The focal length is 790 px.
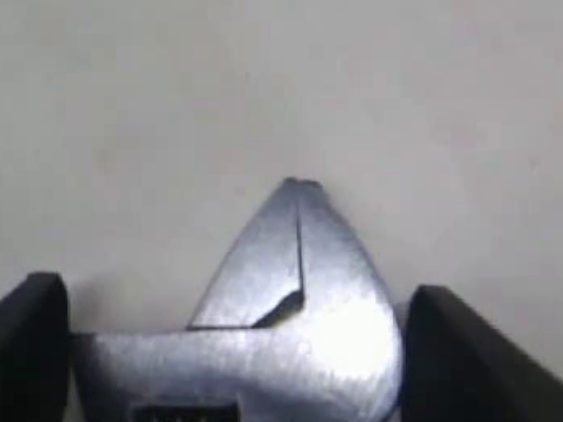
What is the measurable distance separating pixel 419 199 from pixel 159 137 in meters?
0.04

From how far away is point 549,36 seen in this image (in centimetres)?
13.8

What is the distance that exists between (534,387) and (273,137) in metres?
0.06

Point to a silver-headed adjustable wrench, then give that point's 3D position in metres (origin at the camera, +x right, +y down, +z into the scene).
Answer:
[252, 353], at (-0.004, 0.017, 0.097)

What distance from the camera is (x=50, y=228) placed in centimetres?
13.0

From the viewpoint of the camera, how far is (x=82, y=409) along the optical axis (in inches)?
4.75

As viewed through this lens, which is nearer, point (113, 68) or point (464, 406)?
point (464, 406)

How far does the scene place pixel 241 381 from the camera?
104 mm

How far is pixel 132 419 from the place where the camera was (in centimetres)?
7.8

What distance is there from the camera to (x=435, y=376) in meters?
0.11

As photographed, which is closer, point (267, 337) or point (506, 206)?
point (267, 337)

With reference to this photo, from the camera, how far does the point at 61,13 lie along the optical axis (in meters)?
0.14

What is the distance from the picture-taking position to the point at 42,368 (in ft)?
0.36

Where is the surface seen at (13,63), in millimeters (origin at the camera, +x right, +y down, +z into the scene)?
(-47, -26, 135)

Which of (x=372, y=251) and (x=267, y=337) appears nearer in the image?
(x=267, y=337)

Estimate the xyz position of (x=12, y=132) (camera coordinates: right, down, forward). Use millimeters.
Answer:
(-47, -13, 133)

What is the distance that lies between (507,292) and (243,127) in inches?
1.96

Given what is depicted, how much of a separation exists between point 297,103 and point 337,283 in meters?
0.03
